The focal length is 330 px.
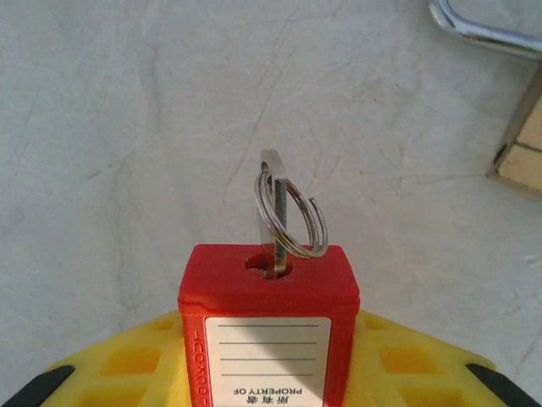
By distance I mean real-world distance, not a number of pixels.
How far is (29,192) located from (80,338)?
0.280 ft

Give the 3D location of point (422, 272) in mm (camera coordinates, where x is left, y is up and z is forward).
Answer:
(-55, -24, 117)

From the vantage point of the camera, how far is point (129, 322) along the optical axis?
160 millimetres

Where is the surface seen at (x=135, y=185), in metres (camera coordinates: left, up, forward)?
(0.063, 0.009, 0.159)

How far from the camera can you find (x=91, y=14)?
0.167 meters

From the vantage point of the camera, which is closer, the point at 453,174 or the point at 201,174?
the point at 453,174

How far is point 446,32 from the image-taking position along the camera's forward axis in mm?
112

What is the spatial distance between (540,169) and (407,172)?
3.7 centimetres

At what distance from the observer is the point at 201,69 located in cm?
14.6

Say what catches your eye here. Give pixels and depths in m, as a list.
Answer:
- key (271, 182): 0.072 m

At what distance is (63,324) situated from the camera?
0.575 feet

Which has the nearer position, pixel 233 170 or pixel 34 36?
pixel 233 170

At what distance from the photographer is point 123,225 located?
16.1 cm

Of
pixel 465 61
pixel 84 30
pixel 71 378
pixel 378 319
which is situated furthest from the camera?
pixel 84 30

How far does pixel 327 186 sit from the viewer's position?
12.8 cm

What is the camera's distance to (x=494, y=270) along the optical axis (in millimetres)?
109

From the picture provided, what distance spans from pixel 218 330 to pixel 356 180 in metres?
0.079

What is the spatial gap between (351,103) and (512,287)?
8.3 centimetres
